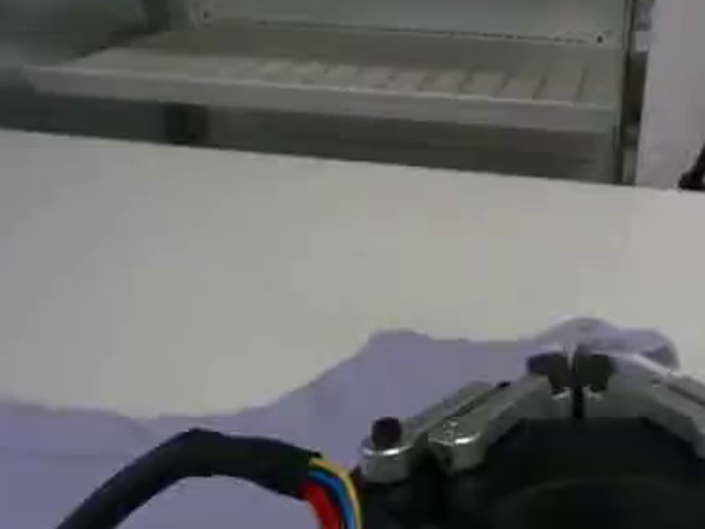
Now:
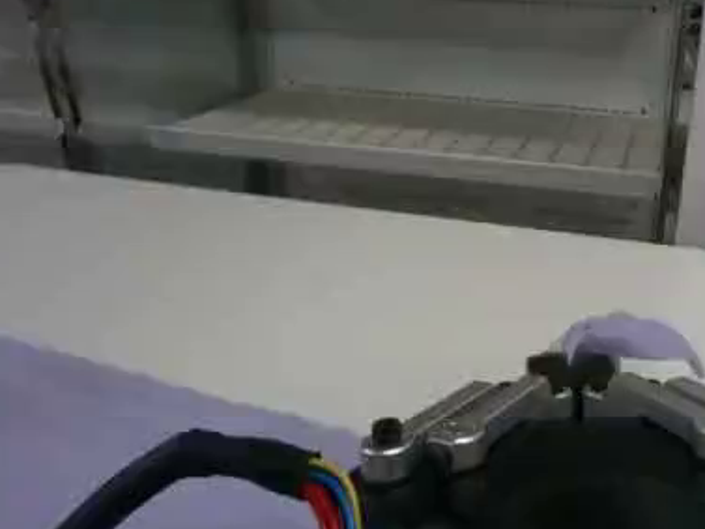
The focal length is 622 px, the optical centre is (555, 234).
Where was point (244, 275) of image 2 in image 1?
[107, 243]
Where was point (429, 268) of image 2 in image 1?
[343, 224]
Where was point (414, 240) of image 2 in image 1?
[327, 190]
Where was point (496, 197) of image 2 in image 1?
[443, 138]
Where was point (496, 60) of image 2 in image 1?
out of view
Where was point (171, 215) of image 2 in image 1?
[25, 171]
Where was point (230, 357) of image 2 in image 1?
[72, 353]
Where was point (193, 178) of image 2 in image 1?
[97, 127]
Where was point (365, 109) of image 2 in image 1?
[290, 43]
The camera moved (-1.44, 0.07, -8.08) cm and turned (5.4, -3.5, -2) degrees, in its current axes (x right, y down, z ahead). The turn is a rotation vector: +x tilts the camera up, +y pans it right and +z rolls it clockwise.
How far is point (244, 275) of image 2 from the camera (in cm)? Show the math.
Match in image 1: (107, 243)
Lens distortion: small
With the camera's turn undone = (107, 243) rotated by (-5.4, 3.5, 2) degrees = (159, 286)
Shift in x = 159 - 244 = -85 px
Pixels from centre = 159 - 555 = -396 px
Depth = (focal length * move right - pixels from centre * move ahead) / shift = (622 * (-1.44) - (-396) * (-8.08)) / (-85) = (-895.68 - 3199.68) / (-85) = -4095.36 / (-85) = 48.2 cm
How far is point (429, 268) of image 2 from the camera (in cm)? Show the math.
Match in image 1: (343, 224)
Lens distortion: small
With the camera's turn undone = (343, 224) rotated by (-5.4, 3.5, 2) degrees = (384, 276)
Shift in x = 384 - 429 = -45 px
Pixels from centre = 384 - 555 = -171 px
Depth = (focal length * move right - pixels from centre * move ahead) / shift = (622 * (-1.44) - (-171) * (-8.08)) / (-45) = (-895.68 - 1381.68) / (-45) = -2277.36 / (-45) = 50.6 cm
